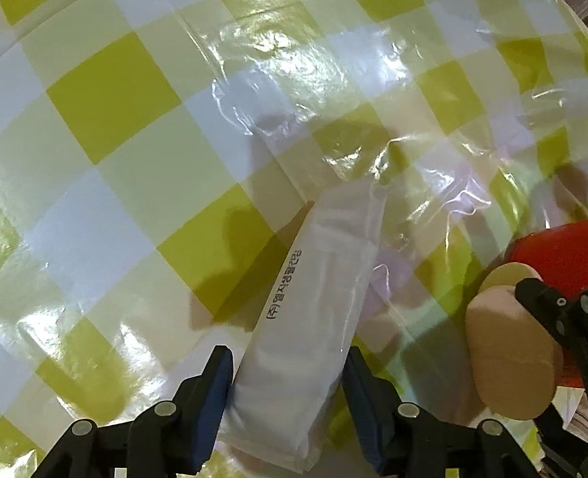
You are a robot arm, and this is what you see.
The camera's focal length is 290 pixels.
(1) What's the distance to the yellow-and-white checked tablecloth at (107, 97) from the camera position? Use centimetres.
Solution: The yellow-and-white checked tablecloth at (107, 97) sits about 11.9 cm away.
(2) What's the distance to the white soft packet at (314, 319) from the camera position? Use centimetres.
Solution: The white soft packet at (314, 319) sits about 10.8 cm away.
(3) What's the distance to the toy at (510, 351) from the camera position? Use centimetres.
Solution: The toy at (510, 351) sits about 13.8 cm away.
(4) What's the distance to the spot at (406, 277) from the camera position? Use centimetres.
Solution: The spot at (406, 277) sits about 18.1 cm away.
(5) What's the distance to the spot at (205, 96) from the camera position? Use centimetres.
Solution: The spot at (205, 96) sits about 14.5 cm away.
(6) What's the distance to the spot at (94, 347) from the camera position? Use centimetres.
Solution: The spot at (94, 347) sits about 13.1 cm away.
